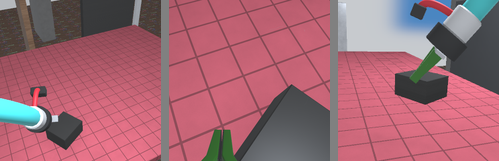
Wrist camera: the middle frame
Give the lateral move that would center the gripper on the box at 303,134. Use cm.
6.1cm right
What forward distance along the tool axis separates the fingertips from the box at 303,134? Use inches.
0.2in
